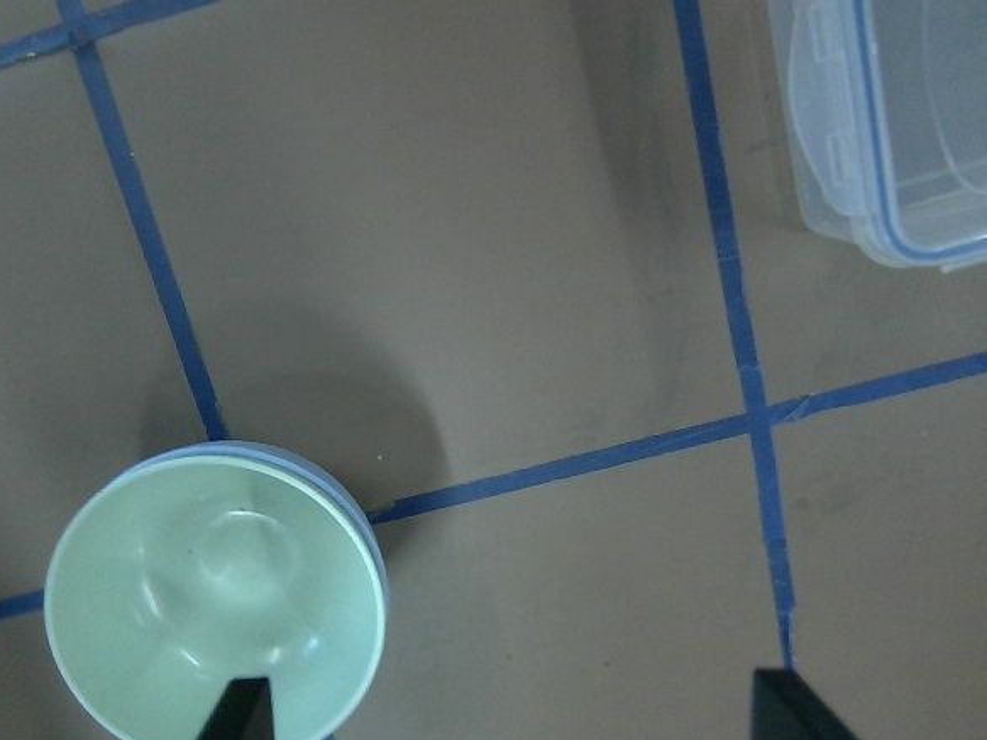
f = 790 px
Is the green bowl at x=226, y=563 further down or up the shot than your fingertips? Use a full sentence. In the shot, the green bowl at x=226, y=563 appears further up.
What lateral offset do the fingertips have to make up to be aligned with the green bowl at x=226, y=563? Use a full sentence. To line the gripper up with the green bowl, it needs to move 0.120 meters to the left.
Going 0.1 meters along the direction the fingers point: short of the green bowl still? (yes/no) yes
